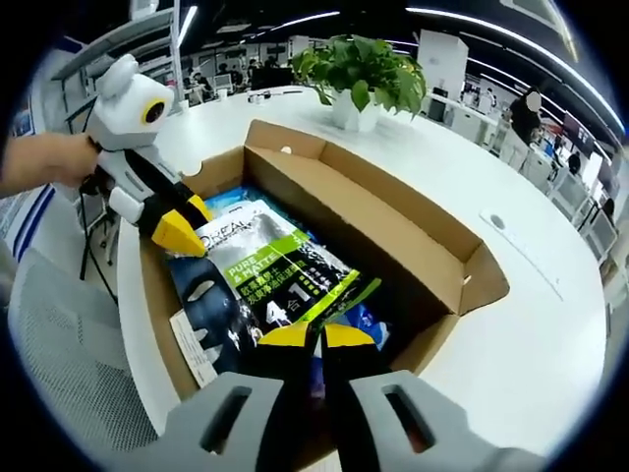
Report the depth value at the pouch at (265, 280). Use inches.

5.6 inches.

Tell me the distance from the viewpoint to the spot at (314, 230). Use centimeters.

18.7 centimeters.

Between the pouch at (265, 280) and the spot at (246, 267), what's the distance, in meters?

0.019 meters.

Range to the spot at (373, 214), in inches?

8.1 inches.

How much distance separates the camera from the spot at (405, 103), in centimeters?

42.9 centimeters.

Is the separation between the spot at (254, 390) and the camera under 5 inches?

Yes.

